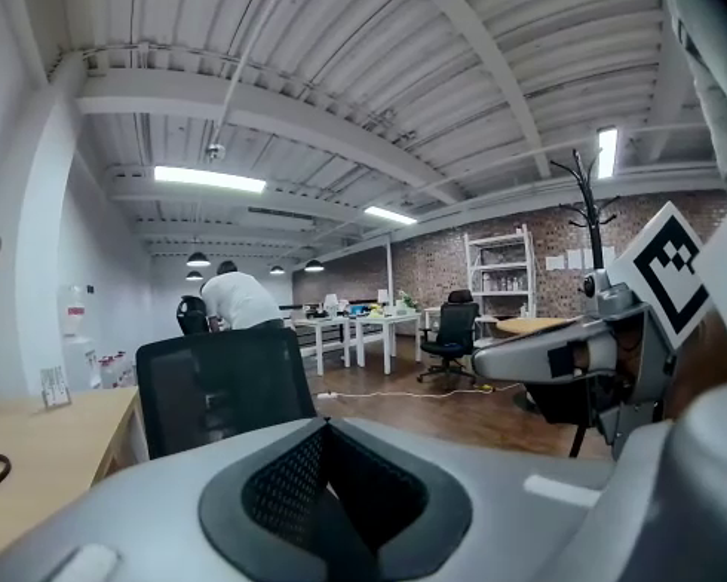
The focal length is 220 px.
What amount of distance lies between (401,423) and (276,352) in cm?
150.6

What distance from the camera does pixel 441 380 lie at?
2.58 metres

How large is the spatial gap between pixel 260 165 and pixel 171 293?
3.57 meters

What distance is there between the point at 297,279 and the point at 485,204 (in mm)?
4421

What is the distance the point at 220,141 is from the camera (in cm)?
201.8

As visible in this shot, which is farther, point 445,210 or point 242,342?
point 445,210

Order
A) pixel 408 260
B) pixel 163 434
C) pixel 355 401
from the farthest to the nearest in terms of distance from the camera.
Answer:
pixel 408 260 → pixel 355 401 → pixel 163 434

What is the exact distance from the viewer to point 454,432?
4.942 ft

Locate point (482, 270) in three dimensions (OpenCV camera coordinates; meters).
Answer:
(2.107, -0.368, 3.853)

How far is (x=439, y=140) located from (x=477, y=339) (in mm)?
3354

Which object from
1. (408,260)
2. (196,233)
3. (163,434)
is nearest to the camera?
(163,434)

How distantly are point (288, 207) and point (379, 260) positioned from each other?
2.77 metres

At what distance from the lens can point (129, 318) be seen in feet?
8.41

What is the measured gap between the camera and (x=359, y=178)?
11.539 ft

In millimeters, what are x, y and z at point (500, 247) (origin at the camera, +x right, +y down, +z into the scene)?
(2456, -795, 3816)

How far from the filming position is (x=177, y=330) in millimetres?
3860

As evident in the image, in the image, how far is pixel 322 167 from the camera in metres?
3.04

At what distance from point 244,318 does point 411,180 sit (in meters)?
2.86

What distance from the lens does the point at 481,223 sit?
4.15 m

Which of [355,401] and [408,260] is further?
[408,260]

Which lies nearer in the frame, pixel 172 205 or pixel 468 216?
pixel 172 205

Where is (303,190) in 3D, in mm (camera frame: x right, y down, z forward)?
(-1000, -1774, 3678)

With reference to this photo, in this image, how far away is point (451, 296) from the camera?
10.244 ft
